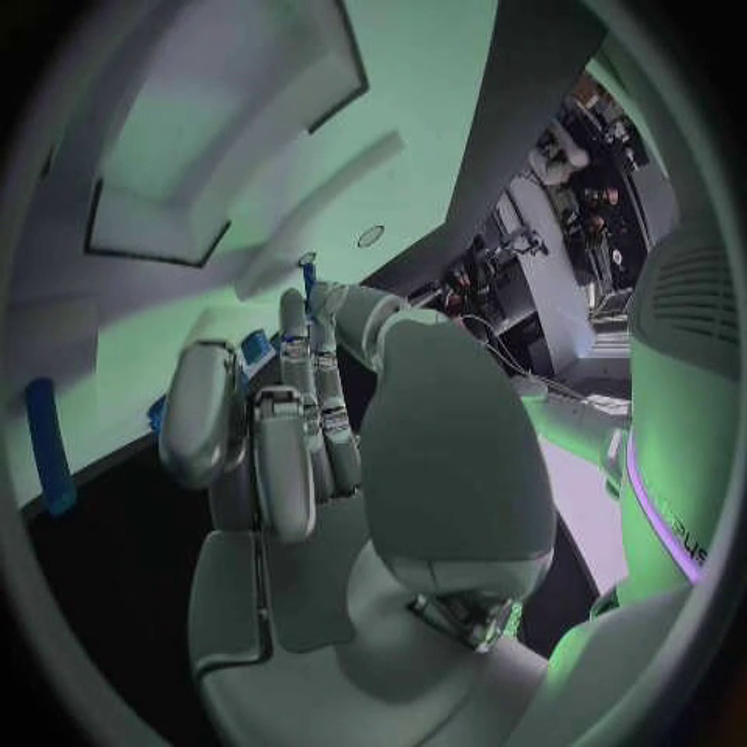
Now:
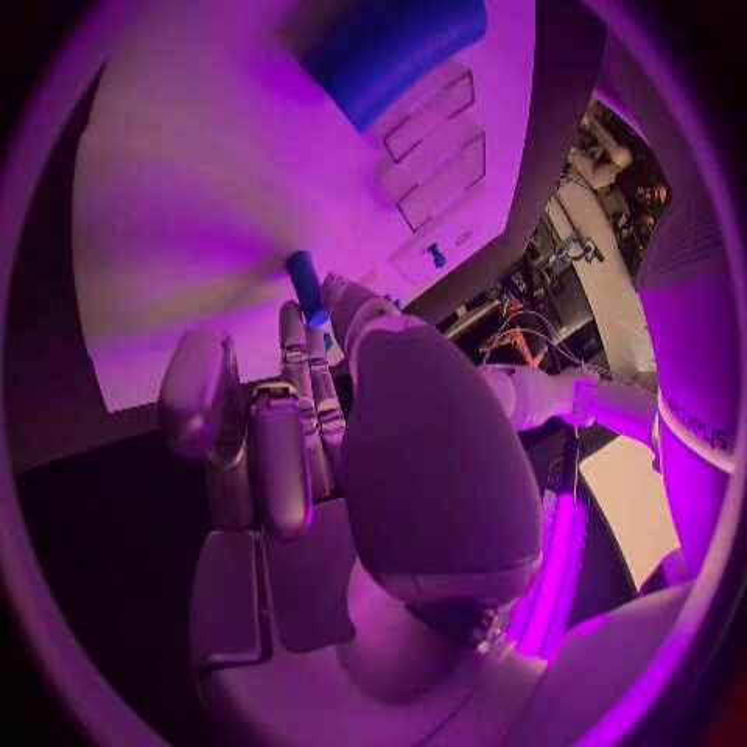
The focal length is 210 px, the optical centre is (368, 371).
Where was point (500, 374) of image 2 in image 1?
hidden
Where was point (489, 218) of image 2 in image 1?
[418, 205]
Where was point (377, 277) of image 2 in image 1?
[222, 319]
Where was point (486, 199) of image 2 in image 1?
[408, 172]
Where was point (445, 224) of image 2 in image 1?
[320, 220]
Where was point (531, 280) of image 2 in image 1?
[476, 278]
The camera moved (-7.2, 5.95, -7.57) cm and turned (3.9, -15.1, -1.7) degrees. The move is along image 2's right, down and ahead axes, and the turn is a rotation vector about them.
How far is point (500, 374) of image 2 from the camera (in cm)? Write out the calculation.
In image 1: hidden, so can't triangulate
Estimated depth ≈ 34.8 cm
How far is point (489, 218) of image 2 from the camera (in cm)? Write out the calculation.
In image 1: (418, 205)
Lens distortion: too large to triangulate
Estimated depth ≈ 21.4 cm
